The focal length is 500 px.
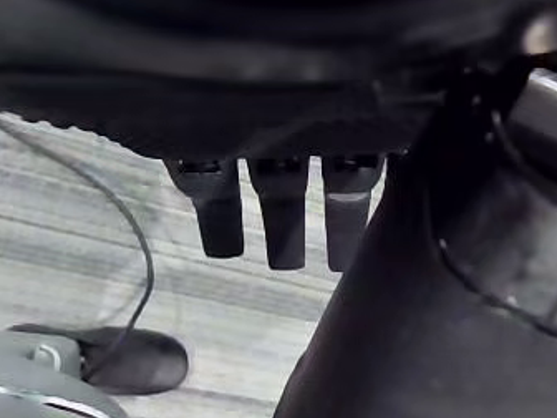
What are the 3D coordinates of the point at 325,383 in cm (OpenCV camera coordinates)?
(0.6, 2.3, 6.4)

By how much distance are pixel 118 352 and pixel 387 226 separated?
544mm

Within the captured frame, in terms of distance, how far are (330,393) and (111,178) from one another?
0.58m

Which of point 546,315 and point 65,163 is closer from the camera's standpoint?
point 546,315

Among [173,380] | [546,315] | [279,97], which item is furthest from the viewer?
[173,380]

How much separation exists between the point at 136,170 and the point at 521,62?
0.59 m

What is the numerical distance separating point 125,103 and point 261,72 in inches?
0.79

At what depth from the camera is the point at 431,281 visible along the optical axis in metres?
0.05

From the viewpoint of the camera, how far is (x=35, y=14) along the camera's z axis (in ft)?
0.19

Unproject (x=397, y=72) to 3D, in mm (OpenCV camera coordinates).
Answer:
(14, -16, 60)

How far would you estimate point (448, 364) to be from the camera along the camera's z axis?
0.05m

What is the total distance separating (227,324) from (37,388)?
0.42m

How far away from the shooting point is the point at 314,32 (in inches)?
2.25

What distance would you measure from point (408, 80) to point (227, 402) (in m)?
0.63

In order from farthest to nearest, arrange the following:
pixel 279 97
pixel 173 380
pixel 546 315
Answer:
1. pixel 173 380
2. pixel 279 97
3. pixel 546 315

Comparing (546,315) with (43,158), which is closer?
(546,315)

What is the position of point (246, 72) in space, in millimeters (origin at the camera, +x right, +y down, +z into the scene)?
(-4, -17, 65)

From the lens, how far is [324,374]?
0.06 m

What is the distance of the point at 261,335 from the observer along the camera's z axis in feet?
2.09

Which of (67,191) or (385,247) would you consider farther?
(67,191)

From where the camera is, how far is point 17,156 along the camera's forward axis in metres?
0.59

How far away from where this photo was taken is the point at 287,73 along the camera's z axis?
0.06m

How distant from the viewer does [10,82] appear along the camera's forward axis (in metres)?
0.07
